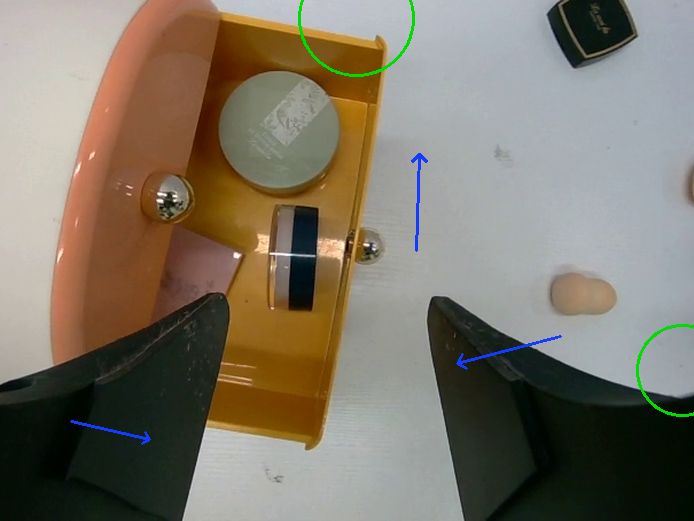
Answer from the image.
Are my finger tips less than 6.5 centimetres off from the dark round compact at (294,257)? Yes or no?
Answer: no
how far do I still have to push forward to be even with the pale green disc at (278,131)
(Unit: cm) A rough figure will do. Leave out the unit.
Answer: 15
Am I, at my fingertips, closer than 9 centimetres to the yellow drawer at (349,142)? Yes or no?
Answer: no
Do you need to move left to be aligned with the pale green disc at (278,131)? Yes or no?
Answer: yes
